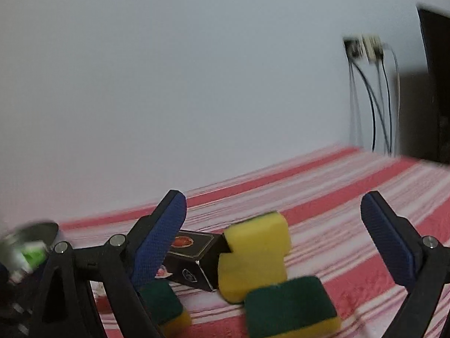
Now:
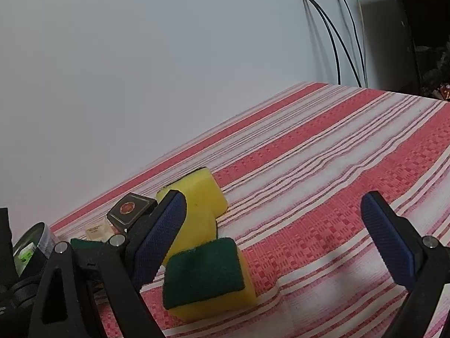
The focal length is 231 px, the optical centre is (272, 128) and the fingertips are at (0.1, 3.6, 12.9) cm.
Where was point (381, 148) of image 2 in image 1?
[422, 209]
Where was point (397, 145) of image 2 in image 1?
[435, 207]
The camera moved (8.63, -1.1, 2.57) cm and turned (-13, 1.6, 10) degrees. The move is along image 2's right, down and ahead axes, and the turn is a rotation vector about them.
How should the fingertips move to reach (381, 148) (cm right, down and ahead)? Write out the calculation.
Same point in image 1: (422, 209)
Lens distortion: too large to triangulate
Estimated depth ≈ 26.1 cm
Right of the camera ≈ 13.4 cm
Down from the camera ≈ 2.4 cm
From the fingertips = (right, down, depth) − fingertips = (13.4, 2.4, 26.1) − (0.1, 3.6, 12.9) = (13.3, -1.2, 13.2) cm
Between the fingers? no
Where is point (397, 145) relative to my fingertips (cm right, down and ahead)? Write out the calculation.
Same point in image 1: (435, 207)
Lens distortion: too large to triangulate
Estimated depth ≈ 25.3 cm
Right of the camera ≈ 15.3 cm
Down from the camera ≈ 2.0 cm
From the fingertips = (right, down, depth) − fingertips = (15.3, 2.0, 25.3) − (0.1, 3.6, 12.9) = (15.2, -1.6, 12.4) cm
Between the fingers? no
